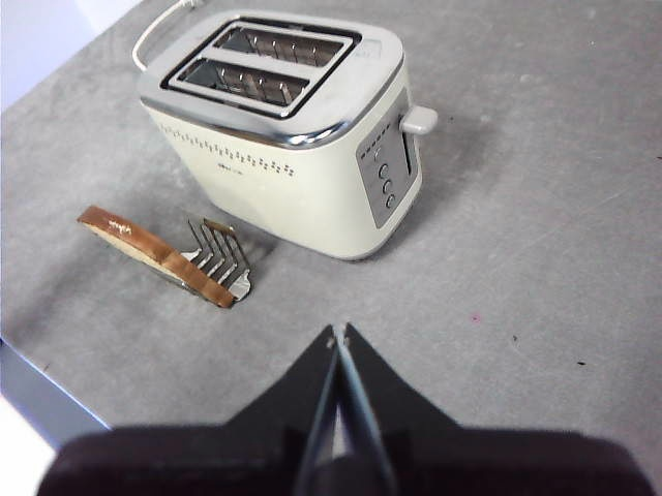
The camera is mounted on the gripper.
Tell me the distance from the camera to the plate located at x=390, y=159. plate not visible
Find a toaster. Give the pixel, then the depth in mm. x=300, y=134, 348 millimeters
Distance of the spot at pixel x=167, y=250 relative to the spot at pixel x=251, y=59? around 185 millimeters
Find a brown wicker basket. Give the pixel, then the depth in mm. no brown wicker basket in view
